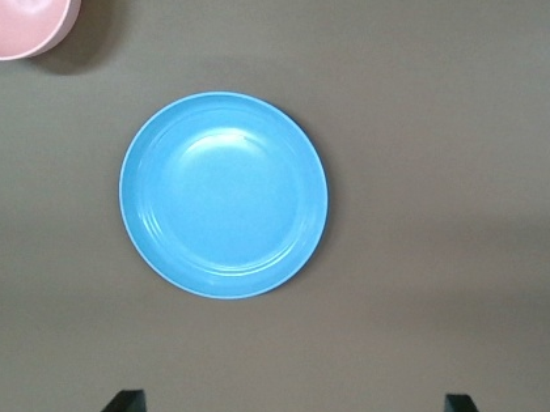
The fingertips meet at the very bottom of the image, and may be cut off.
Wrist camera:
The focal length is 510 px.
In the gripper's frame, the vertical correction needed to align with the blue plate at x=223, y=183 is 0.058 m up.
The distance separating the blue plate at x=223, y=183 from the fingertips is 0.361 m.
